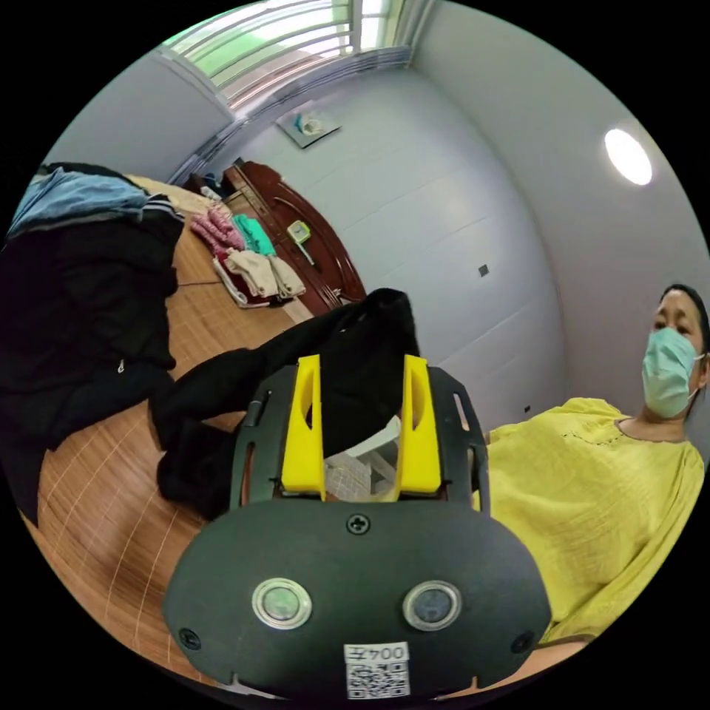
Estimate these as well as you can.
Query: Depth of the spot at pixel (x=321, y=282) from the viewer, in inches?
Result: ~82.5 inches
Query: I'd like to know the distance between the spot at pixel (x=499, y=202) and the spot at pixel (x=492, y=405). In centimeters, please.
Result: ~306.5 centimeters
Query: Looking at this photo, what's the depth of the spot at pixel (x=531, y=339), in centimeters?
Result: ~257.3 centimeters
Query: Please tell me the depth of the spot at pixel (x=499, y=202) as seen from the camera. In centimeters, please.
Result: ~189.0 centimeters
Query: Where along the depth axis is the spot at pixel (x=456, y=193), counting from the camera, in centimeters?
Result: ~192.9 centimeters
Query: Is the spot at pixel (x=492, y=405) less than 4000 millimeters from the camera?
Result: yes
